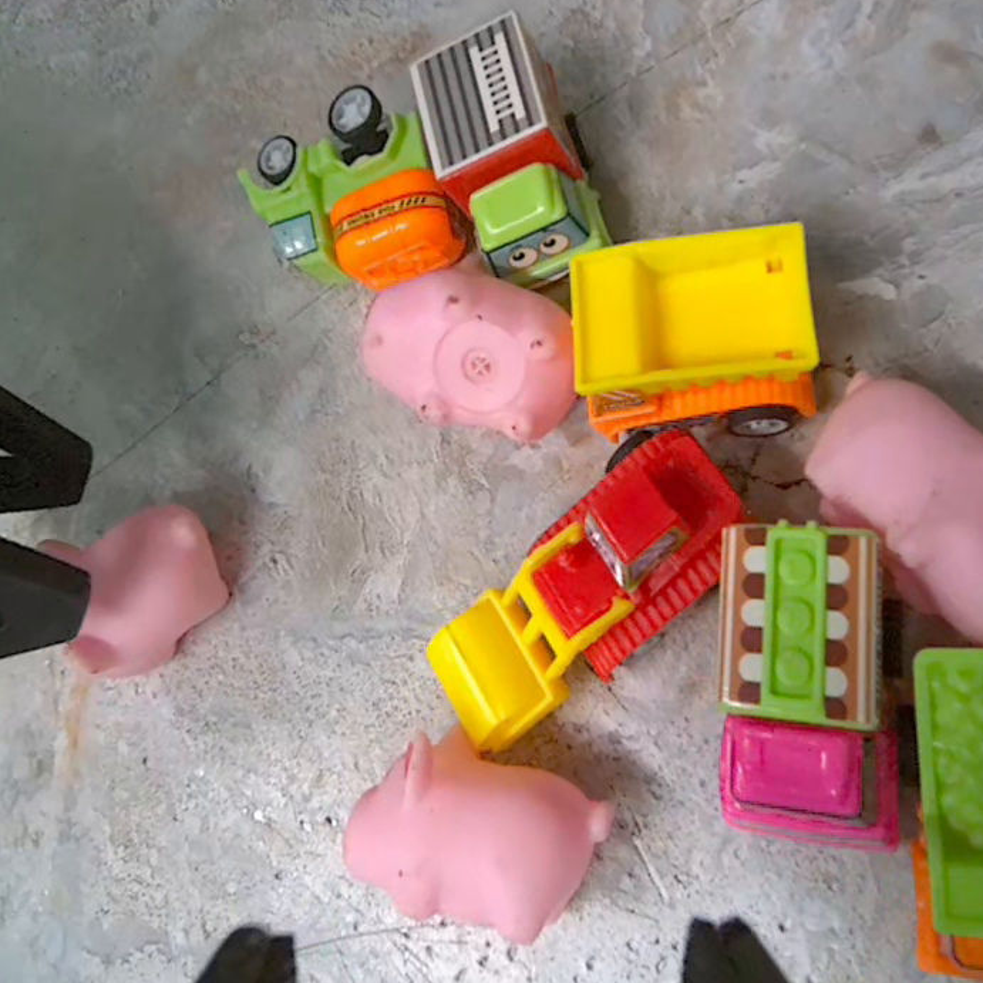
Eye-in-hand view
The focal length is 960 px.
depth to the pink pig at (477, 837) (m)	0.168
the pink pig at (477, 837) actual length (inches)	1.6
